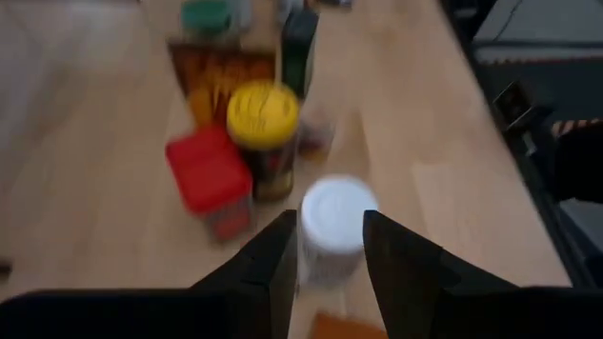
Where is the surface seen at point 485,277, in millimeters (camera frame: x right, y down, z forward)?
(37, 22, 62)

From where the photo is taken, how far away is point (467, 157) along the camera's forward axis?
340 millimetres

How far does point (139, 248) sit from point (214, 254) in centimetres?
6.5

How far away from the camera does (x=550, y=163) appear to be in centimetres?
31.7

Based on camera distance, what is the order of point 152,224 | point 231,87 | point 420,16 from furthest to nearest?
1. point 420,16
2. point 152,224
3. point 231,87

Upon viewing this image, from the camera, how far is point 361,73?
15.72 inches

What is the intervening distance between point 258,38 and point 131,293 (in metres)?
0.435

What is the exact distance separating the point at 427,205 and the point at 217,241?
0.668ft

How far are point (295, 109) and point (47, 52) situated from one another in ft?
1.214

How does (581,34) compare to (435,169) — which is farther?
(581,34)

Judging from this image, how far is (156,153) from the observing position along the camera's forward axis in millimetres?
316

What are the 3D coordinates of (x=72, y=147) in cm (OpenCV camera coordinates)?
(-23.4, -2.3, 31.5)

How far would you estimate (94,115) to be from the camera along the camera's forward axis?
337mm

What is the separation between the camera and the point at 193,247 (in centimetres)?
26.9

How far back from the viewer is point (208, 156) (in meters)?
0.222

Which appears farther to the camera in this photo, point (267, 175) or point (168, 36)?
point (168, 36)

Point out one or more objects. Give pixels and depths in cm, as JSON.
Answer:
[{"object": "white-lidded jar", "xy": [335, 227], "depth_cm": 17.6}]

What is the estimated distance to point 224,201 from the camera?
0.209m
